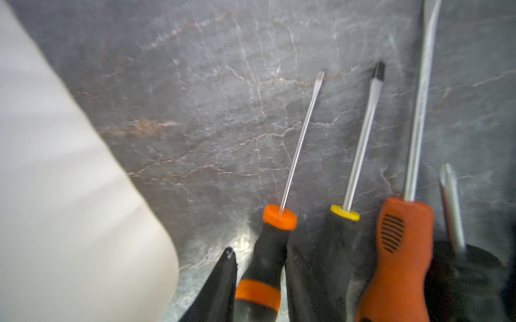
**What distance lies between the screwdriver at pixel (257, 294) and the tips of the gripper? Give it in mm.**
Around 14 millimeters, I'd say.

